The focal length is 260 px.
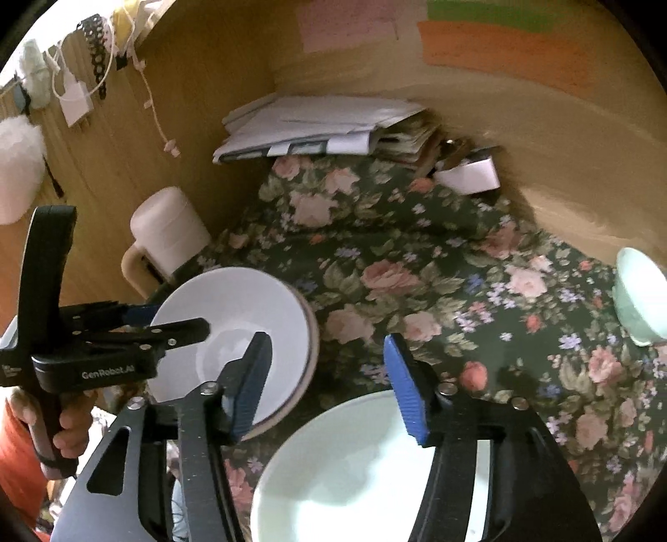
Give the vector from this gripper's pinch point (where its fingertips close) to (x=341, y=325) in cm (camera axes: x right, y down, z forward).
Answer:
(1.3, 1.2, 11.4)

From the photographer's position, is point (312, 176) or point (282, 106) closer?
point (312, 176)

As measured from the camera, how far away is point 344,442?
156 millimetres

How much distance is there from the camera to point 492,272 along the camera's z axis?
23.7 centimetres

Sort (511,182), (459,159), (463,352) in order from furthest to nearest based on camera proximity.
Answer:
(511,182) → (459,159) → (463,352)

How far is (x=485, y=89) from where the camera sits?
0.635 ft

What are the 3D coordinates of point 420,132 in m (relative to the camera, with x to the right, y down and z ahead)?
(0.100, -0.153, 0.234)

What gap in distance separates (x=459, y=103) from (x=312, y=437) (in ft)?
1.210

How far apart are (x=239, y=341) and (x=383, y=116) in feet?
0.840

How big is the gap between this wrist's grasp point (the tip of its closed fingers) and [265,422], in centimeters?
7.6

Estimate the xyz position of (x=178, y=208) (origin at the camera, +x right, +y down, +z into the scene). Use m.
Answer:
(-0.163, -0.073, 0.242)

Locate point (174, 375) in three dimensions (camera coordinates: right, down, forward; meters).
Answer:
(-0.135, 0.088, 0.185)

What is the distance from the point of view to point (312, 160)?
0.839 feet

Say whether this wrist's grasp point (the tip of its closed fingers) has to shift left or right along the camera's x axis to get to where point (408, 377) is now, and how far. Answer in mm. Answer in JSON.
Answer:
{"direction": "right", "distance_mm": 28}

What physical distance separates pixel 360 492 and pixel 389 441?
1.82 inches

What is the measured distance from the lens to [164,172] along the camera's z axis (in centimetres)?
26.5

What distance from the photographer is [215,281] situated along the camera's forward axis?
22.2 cm

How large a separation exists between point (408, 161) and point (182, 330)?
0.818 feet

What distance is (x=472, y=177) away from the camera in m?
0.227

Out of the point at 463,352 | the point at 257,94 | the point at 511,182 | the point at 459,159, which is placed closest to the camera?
the point at 463,352

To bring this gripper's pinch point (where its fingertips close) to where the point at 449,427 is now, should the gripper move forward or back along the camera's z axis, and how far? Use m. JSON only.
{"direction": "back", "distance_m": 0.072}

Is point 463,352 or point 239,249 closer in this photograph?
point 463,352

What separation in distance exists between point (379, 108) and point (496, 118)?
0.473 ft

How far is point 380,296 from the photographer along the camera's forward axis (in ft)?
0.838

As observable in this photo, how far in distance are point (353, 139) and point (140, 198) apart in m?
0.266

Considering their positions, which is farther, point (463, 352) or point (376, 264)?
point (376, 264)

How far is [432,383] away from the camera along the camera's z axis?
0.078 metres
